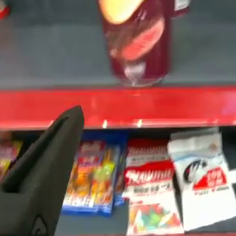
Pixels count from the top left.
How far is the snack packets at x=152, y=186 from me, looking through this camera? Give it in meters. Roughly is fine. 0.60
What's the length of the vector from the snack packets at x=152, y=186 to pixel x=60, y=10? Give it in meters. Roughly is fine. 0.41
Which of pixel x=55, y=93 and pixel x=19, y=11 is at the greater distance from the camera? pixel x=19, y=11
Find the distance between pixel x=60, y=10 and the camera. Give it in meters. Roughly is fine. 0.43
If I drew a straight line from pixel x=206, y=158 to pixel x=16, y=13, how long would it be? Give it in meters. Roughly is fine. 0.49
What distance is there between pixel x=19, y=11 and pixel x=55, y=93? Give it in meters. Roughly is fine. 0.23
